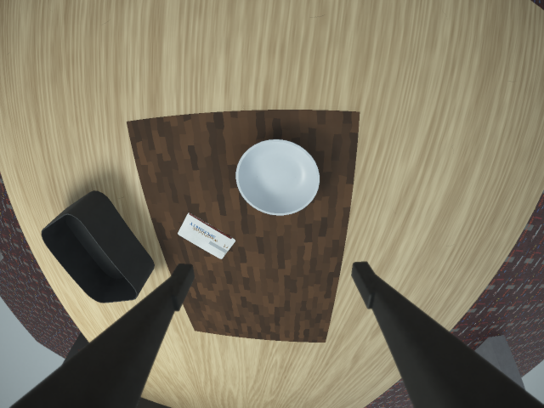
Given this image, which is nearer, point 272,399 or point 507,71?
point 507,71

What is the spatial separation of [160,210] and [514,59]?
0.578m

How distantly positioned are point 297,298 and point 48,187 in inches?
21.86

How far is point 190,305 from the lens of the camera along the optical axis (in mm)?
524

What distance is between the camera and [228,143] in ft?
1.087

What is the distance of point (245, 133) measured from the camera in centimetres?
32.2

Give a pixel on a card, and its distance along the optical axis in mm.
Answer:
(206, 236), 415 mm

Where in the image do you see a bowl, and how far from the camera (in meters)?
[277,177], 0.344 meters

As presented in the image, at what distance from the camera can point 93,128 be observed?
0.338 metres

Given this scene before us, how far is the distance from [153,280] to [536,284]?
7.754ft

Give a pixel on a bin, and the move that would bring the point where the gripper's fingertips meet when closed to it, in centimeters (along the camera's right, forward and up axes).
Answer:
(91,257), offset (-40.4, 37.9, -9.1)

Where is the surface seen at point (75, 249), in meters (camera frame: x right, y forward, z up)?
(-0.422, 0.456, -0.098)

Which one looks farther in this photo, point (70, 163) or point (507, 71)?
point (70, 163)

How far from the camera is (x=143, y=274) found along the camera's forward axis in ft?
1.409

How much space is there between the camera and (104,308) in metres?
0.614

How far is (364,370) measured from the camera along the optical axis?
0.619m

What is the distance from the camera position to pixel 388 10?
0.734 ft

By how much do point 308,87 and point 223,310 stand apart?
447 mm

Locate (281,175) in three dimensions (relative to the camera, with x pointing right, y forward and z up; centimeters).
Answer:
(1.3, 34.2, 3.7)

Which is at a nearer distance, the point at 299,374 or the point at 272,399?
the point at 299,374
